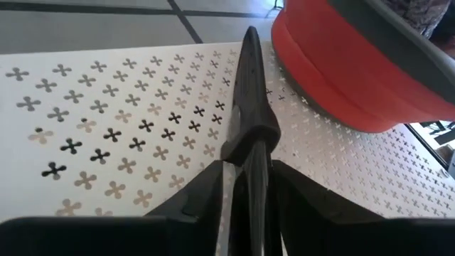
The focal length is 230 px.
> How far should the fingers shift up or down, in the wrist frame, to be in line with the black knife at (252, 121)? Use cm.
2.5 cm up.
